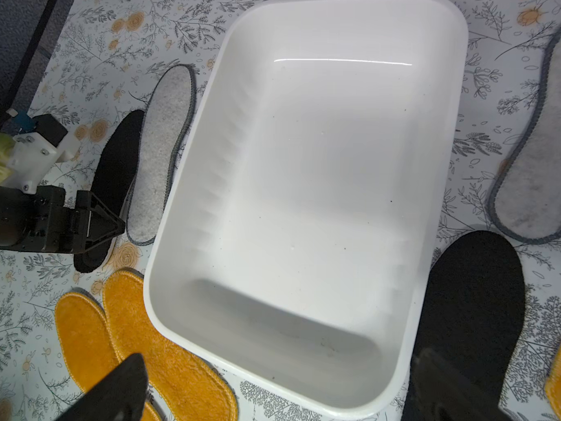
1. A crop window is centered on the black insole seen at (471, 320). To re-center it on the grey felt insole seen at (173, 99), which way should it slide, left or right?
left
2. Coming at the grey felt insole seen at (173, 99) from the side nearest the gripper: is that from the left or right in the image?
right
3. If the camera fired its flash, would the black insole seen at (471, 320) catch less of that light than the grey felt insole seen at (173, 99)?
no
